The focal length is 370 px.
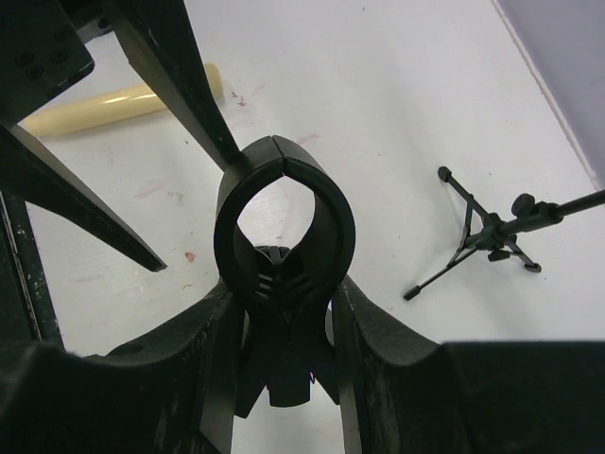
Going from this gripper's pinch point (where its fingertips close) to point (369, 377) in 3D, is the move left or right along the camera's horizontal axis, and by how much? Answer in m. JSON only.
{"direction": "right", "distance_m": 0.017}

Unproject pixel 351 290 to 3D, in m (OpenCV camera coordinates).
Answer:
(0.015, 0.019, 0.117)

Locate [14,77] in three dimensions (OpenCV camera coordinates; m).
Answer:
(-0.100, -0.052, 0.126)

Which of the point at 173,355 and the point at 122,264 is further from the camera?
the point at 122,264

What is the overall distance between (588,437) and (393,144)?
1.624 feet

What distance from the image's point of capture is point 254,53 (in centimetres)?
50.6

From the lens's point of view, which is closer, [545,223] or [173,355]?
[173,355]

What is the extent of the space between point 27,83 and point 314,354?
5.57 inches

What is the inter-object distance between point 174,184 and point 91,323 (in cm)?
18.3

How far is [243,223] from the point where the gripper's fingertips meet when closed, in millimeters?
313

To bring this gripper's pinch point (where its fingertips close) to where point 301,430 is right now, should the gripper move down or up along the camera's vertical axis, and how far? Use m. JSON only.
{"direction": "down", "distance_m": 0.205}

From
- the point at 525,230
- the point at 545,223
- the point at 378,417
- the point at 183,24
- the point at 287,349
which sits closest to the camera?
the point at 378,417

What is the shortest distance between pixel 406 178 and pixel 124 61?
0.401 meters

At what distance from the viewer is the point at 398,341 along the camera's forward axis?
0.078m

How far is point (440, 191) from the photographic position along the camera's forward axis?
0.489 meters

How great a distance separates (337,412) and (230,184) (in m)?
0.384

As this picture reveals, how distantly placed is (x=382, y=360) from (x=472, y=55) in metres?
0.602

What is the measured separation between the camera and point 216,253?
0.359ft

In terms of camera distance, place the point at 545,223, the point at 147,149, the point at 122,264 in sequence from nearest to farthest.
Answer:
the point at 545,223
the point at 122,264
the point at 147,149

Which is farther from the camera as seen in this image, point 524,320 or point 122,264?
point 524,320

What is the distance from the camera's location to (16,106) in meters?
0.136

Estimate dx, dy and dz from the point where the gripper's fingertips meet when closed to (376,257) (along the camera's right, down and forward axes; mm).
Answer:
(95, 16, 312)

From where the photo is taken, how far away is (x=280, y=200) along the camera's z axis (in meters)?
0.465

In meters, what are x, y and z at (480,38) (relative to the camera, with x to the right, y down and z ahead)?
(0.263, -0.286, 0.550)

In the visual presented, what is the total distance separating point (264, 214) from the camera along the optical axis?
45.9 centimetres

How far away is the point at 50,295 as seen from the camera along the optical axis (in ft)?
1.354

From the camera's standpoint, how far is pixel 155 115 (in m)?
0.472
